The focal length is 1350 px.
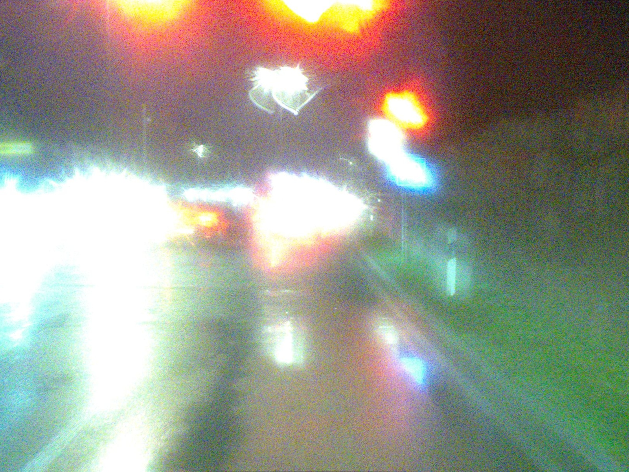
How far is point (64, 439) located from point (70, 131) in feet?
99.4

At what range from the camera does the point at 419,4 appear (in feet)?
92.9

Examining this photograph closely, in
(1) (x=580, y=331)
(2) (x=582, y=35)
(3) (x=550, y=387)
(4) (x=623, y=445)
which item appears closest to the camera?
(4) (x=623, y=445)

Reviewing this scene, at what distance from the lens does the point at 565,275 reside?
48.3ft

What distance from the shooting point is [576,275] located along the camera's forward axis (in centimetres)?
1442

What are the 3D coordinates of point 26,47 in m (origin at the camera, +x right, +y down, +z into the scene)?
(-8.06, -5.25, 37.69)

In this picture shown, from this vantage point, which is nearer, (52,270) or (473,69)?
(473,69)

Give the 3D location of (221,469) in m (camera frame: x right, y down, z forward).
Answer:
(-0.53, 1.32, 7.65)

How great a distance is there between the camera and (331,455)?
821 cm

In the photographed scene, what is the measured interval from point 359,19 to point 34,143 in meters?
13.1

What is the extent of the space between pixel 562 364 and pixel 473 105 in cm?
1728

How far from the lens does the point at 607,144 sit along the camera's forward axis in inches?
523

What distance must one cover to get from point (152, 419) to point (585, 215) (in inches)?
245

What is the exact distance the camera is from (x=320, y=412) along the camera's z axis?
9928mm

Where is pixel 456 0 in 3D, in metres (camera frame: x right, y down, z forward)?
(2.97, -4.91, 28.25)

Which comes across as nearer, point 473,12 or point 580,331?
point 580,331

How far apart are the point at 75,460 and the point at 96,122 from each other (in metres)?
31.0

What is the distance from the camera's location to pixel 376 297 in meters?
28.7

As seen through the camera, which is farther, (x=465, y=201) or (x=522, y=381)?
(x=465, y=201)

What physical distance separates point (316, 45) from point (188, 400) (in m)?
18.9

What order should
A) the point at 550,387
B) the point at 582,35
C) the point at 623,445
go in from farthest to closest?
the point at 582,35 > the point at 550,387 > the point at 623,445

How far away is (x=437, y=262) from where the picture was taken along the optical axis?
28684 mm

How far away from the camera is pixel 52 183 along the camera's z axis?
38063 mm
